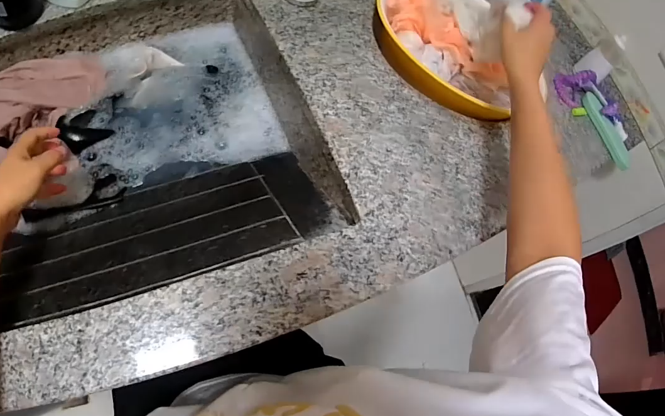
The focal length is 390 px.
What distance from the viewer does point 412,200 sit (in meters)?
0.432

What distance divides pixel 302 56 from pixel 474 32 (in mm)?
295

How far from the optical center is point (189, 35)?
0.547 meters

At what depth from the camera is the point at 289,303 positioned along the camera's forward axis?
0.352 metres

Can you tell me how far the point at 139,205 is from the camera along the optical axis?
0.429 m

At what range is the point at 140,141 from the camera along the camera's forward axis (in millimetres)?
469

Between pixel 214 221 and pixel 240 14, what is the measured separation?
34.6cm

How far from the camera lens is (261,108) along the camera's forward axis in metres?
0.538

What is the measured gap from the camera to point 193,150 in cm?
48.8

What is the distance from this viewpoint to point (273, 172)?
0.495 metres

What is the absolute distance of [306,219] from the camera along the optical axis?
0.426m

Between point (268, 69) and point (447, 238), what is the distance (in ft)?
1.089

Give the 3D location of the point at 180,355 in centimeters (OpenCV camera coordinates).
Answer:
(-12.8, 13.2, 30.3)

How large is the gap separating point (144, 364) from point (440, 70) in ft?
1.717

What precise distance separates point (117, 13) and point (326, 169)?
1.222ft

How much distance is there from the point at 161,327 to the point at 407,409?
218 millimetres

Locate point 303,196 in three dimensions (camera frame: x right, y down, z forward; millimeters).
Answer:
(-34, -14, 459)

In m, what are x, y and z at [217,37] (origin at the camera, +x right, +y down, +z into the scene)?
(-0.175, -0.276, 0.561)

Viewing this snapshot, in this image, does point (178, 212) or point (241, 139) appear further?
point (241, 139)
